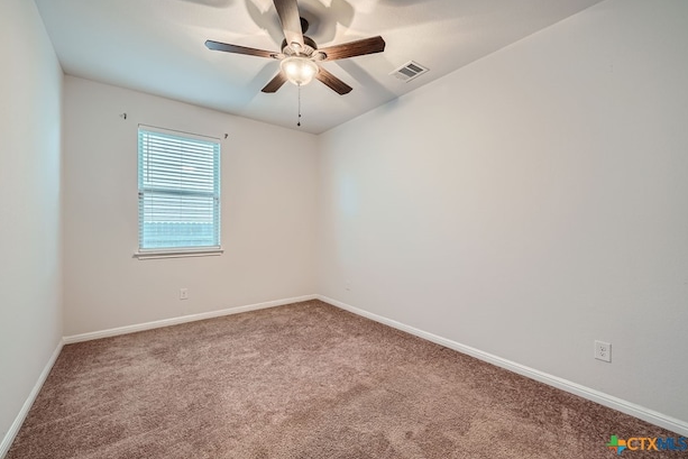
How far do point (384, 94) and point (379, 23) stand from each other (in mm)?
1135

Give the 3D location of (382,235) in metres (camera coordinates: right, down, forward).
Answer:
(0.46, 0.07, 3.51)

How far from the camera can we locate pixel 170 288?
3.39 metres

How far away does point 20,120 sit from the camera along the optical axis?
172cm

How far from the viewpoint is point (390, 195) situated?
3.41 m

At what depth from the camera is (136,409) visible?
1844 mm

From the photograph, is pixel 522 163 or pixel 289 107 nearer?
pixel 522 163

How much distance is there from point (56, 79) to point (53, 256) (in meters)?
1.56

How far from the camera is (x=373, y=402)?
191cm

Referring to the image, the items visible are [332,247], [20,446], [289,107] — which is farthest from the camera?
[332,247]

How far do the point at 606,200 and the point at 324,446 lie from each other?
7.44ft

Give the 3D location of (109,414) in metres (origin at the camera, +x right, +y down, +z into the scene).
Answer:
(-1.45, 1.15, 1.78)

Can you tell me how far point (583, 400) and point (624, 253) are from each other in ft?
3.32

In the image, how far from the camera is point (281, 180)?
4268 mm

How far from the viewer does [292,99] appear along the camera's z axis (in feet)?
10.9

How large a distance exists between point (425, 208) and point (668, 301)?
179 centimetres

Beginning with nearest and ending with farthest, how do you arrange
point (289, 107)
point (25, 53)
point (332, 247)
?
point (25, 53), point (289, 107), point (332, 247)

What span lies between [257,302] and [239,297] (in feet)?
0.90

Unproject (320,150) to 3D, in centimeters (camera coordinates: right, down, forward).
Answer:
(-38, -125, 458)

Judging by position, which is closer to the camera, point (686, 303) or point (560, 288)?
point (686, 303)

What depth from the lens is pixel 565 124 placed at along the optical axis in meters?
2.05

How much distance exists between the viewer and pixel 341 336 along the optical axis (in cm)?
309

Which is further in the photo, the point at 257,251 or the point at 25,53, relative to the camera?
the point at 257,251
